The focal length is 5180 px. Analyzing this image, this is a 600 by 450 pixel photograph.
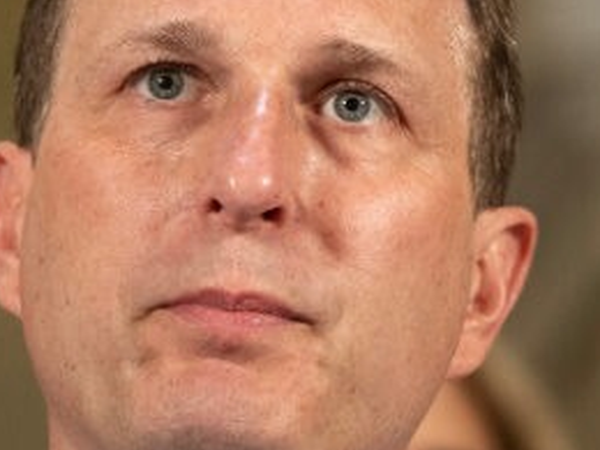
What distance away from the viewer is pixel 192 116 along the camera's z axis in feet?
11.9

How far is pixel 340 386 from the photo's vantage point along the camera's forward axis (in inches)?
141

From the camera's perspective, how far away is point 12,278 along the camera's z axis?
12.7 ft

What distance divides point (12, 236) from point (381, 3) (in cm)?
36

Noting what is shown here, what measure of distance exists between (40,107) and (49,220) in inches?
7.8

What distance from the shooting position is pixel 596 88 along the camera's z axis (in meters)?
9.21

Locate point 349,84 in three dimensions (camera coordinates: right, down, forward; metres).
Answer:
(0.04, -0.10, 3.70)

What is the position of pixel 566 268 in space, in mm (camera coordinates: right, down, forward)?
(471, 78, 9169)

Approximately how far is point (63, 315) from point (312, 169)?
0.66 feet

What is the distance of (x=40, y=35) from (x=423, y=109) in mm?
328

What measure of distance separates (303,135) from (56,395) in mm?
251

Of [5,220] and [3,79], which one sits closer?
[5,220]

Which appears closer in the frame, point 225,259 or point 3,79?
point 225,259

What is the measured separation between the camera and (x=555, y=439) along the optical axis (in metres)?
7.27

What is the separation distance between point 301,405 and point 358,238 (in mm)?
153

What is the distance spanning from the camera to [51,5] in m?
3.89

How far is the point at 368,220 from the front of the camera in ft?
11.9

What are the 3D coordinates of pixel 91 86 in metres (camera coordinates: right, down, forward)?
(-0.15, -0.10, 3.72)

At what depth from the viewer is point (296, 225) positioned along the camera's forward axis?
356 cm

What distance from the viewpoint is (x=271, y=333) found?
3.51 meters
